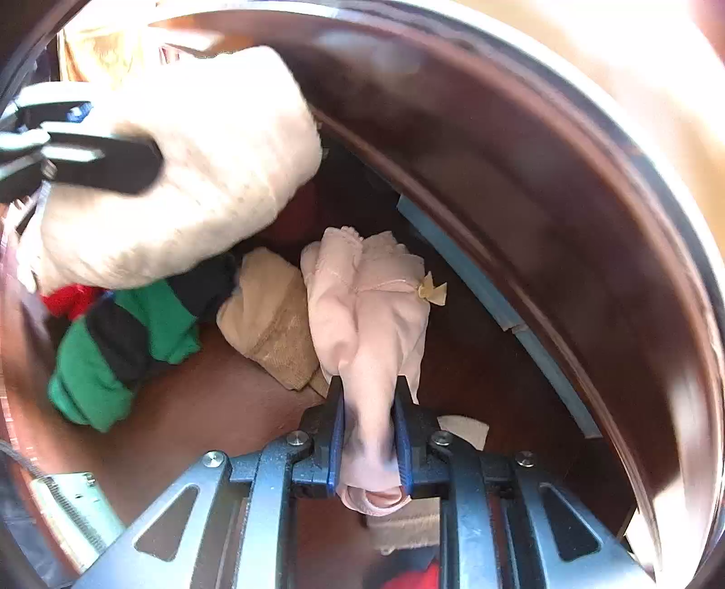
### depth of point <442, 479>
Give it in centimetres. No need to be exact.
Somewhere near 6 cm.

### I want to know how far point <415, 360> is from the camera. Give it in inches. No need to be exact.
Point <415, 360> sits about 5 in away.

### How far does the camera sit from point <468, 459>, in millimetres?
Looks like 65 mm.

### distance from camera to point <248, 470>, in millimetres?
Estimated at 63 mm.

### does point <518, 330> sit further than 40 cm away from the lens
no

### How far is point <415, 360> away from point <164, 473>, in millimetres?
Approximately 152 mm.

